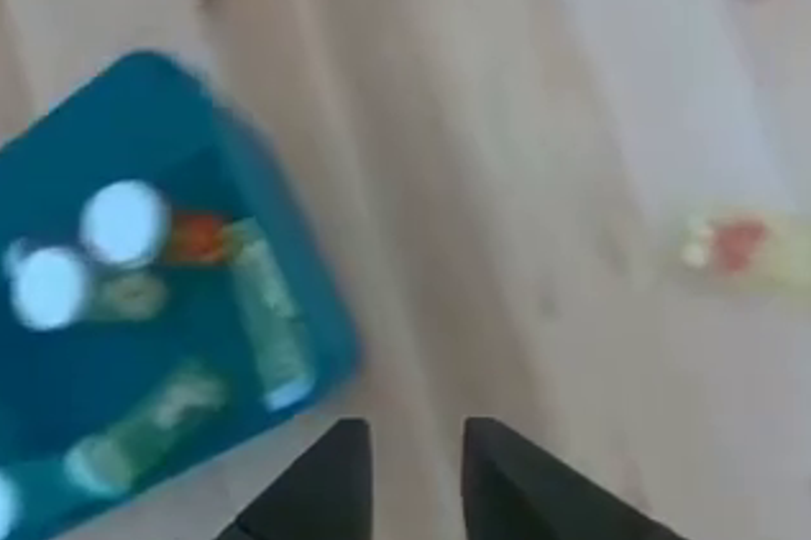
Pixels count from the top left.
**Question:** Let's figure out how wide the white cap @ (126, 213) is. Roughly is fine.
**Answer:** Close to 3 centimetres.

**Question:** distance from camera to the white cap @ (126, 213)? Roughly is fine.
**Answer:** 26 centimetres.

